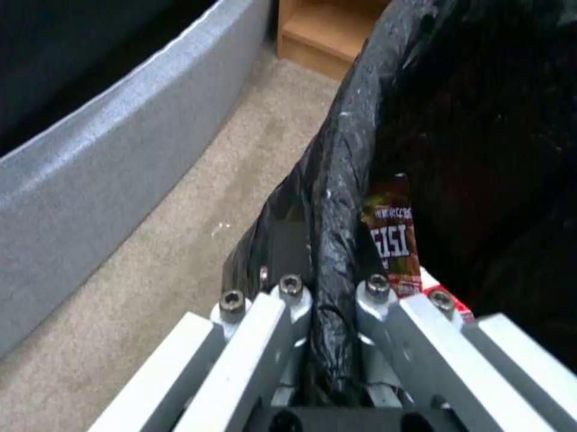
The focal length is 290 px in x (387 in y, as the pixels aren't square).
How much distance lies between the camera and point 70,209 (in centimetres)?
38.6

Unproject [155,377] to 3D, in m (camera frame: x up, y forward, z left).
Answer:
(-0.028, 0.067, 0.031)

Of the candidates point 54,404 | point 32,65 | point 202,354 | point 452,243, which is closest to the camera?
point 202,354

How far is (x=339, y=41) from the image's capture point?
0.766m

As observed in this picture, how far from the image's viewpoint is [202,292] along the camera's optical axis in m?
0.472

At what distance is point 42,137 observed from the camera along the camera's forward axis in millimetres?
352

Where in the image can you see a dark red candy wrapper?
(392, 234)

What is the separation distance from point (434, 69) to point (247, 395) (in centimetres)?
15.9

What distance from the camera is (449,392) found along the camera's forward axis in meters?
0.066

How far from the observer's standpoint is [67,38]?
1.119ft

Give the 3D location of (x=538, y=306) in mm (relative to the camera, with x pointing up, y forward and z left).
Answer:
(-49, 208, -178)

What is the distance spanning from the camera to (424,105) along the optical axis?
18.3cm

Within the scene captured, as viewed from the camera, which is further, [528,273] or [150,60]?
[150,60]

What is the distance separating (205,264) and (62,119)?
0.249m

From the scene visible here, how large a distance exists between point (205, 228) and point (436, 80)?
439mm

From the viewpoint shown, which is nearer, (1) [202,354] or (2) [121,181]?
(1) [202,354]

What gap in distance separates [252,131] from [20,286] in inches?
17.53

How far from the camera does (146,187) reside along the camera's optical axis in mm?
494
